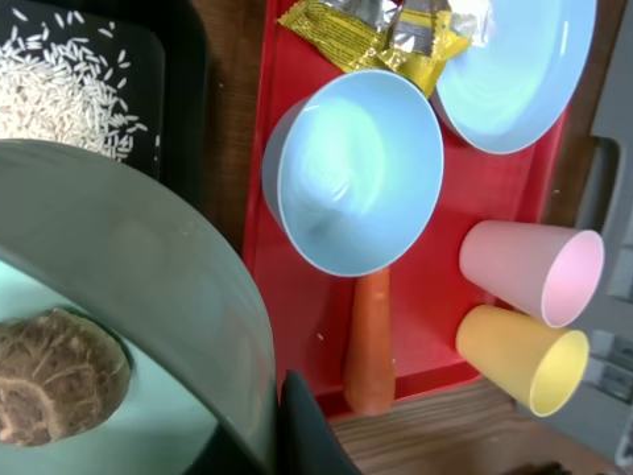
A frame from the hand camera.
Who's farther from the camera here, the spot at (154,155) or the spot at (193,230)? spot at (154,155)
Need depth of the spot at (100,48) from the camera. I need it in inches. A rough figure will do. 8
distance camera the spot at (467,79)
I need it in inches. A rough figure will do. 13
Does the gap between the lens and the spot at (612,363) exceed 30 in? No
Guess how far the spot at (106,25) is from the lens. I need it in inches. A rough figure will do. 8
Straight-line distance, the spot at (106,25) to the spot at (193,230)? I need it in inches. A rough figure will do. 7
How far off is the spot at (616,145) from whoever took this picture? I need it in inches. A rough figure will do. 17
